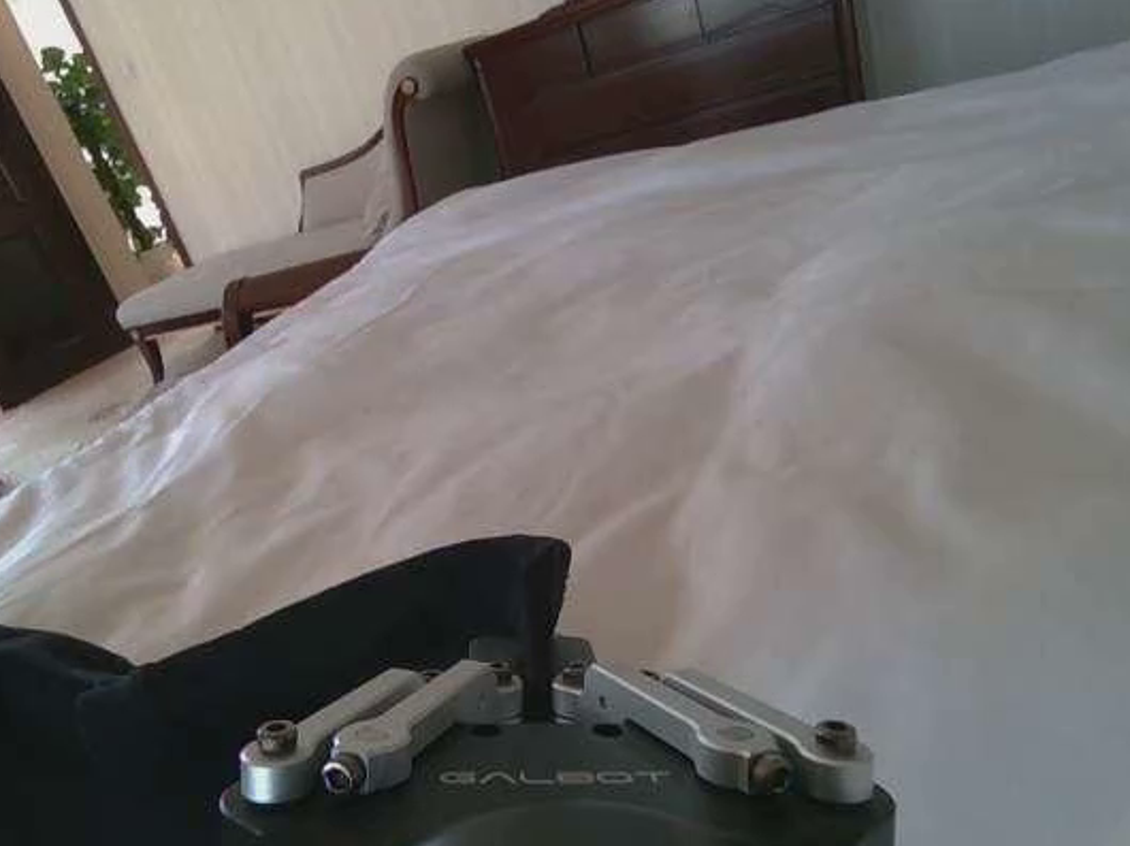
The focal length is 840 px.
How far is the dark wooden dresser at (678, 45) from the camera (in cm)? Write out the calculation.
Real span ≈ 111.6 cm
Endpoints: (482, 89), (850, 8)
Span in pixels = √((850 - 482)² + (89 - 8)²) = 377 px
Distance from the camera = focal length × real span / span in pixels = 840 × 111.6 / 377 = 248.7 cm
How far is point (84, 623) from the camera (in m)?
0.433
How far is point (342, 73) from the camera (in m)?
3.453
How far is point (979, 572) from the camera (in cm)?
26.5
